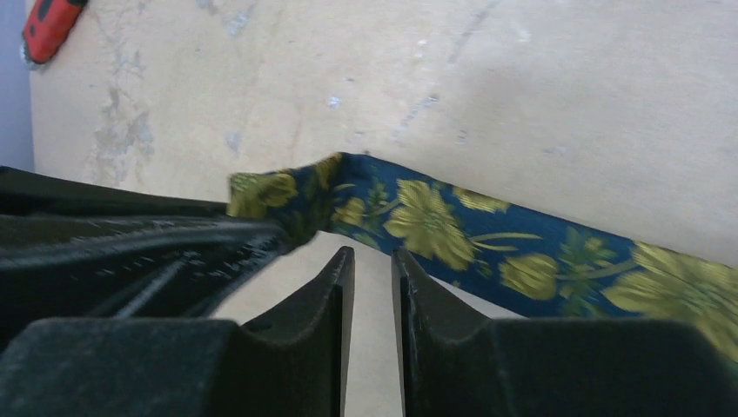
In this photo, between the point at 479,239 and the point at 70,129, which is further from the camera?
the point at 70,129

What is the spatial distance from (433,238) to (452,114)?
2.11 inches

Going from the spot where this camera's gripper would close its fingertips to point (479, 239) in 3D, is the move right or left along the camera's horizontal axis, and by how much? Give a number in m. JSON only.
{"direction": "right", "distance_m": 0.043}

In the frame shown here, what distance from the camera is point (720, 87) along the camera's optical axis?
0.374ft

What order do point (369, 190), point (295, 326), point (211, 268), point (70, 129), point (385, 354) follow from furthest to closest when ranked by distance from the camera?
point (70, 129), point (385, 354), point (369, 190), point (211, 268), point (295, 326)

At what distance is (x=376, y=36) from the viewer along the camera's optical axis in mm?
173

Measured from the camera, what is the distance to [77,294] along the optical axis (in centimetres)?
9.8

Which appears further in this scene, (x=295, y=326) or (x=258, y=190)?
(x=258, y=190)

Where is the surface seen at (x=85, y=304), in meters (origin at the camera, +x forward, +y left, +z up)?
(0.101, 0.078, -0.024)

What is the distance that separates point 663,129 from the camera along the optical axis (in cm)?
12.3

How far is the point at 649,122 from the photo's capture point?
12.5 cm

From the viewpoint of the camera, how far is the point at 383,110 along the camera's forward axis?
178 mm

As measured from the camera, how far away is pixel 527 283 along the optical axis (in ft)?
0.466

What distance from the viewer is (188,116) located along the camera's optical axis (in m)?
0.261

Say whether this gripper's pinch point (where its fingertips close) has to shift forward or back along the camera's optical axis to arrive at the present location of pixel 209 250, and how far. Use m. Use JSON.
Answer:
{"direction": "back", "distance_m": 0.034}

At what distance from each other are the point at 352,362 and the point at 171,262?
0.136m

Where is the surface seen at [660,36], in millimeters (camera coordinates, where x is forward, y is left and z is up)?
(119, -91, 57)

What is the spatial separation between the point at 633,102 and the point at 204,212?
147 millimetres

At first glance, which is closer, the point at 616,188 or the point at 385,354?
the point at 616,188

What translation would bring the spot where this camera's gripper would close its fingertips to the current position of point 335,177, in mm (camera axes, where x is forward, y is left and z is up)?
(25, 17, 32)

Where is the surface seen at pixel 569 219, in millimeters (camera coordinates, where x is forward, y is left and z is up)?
(143, -73, -2)

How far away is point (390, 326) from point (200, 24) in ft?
0.718

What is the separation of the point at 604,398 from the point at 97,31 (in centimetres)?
40.8

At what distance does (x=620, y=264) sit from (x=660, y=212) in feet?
0.076

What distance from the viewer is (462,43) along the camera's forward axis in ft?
0.503

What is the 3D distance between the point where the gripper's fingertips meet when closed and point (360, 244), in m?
0.050

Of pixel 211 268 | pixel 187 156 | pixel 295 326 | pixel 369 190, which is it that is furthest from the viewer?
pixel 187 156
